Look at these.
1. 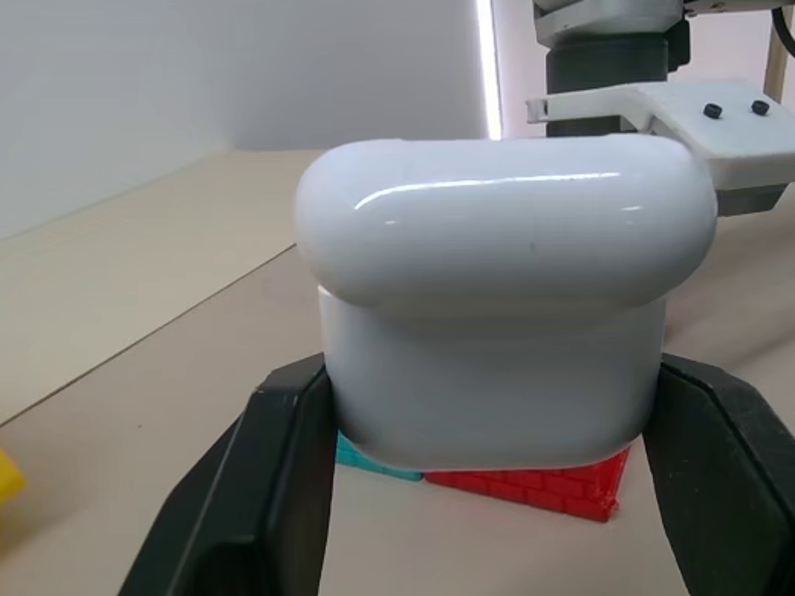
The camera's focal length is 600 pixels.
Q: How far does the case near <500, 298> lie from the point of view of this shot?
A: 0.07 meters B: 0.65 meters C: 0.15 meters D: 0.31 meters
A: A
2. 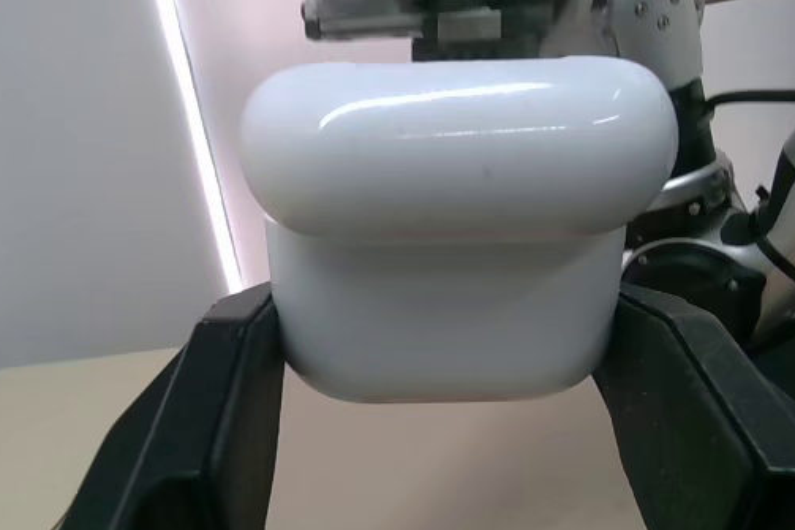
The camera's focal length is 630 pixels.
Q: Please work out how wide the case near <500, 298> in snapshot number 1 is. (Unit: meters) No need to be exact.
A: 0.05 meters
